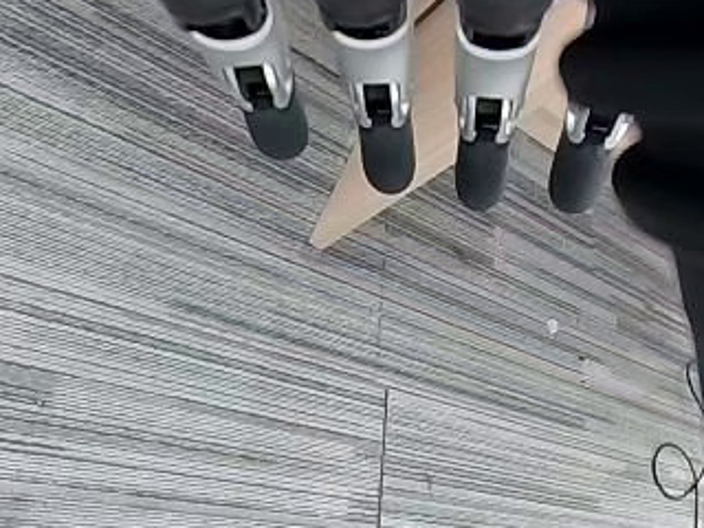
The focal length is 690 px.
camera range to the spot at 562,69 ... 7.1 centimeters.
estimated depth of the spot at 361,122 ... 18.1 centimeters.
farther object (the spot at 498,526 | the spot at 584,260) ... The spot at 584,260.
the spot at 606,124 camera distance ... 14.1 centimeters.
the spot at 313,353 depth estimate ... 79.0 centimeters.
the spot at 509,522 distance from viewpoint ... 88.8 centimeters.
